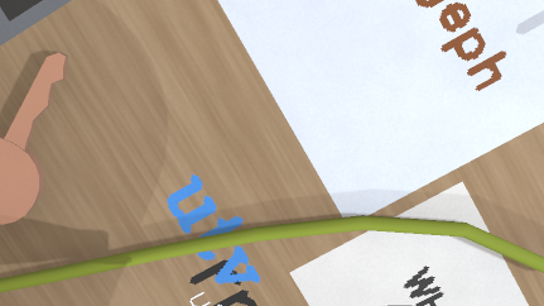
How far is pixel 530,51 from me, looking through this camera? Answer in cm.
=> approximately 17.4 centimetres
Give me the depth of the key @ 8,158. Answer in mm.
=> approximately 174 millimetres
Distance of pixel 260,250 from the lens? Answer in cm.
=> approximately 18.6 centimetres
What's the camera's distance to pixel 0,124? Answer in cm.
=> approximately 17.5 centimetres
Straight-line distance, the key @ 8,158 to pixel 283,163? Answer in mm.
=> approximately 85 millimetres
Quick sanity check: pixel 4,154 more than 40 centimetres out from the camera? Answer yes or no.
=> no
